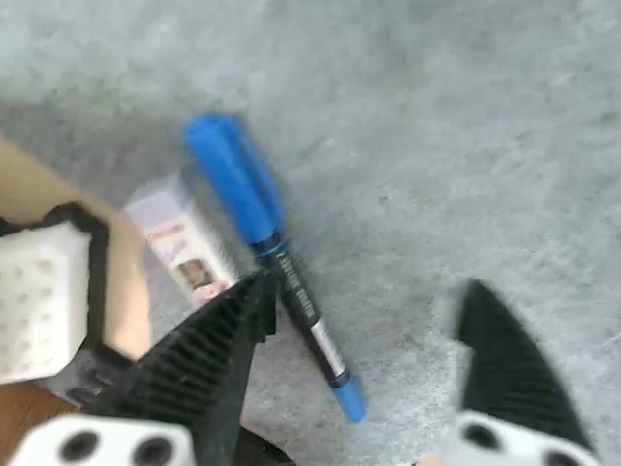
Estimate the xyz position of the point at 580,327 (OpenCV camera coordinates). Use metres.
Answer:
(0.101, 0.035, 0.170)

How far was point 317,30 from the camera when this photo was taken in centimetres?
11.6

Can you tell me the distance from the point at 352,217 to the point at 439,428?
116 millimetres

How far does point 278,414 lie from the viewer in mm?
198

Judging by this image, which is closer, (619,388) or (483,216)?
(483,216)

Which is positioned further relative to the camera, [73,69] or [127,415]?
[73,69]

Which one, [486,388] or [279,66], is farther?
[279,66]

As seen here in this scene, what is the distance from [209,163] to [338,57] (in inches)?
1.78

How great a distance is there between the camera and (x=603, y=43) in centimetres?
11.7

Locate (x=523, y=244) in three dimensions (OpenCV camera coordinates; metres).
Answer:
(0.071, 0.004, 0.151)

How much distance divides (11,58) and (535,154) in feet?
0.49

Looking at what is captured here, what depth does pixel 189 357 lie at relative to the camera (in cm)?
9.7

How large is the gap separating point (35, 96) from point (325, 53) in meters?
0.08

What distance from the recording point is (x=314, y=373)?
0.18 meters

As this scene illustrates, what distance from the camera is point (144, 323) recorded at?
0.17 m

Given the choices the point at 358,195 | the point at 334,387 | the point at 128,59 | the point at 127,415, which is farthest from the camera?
the point at 334,387

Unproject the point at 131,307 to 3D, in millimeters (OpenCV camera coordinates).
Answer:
(-66, 27, 167)

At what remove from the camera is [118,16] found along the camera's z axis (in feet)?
0.37

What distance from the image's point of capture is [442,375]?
0.18m

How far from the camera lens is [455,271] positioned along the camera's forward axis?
157mm

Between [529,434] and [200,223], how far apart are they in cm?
10.3

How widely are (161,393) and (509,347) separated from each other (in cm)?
7.3

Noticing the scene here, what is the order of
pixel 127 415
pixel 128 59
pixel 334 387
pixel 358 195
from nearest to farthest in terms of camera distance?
pixel 127 415
pixel 128 59
pixel 358 195
pixel 334 387
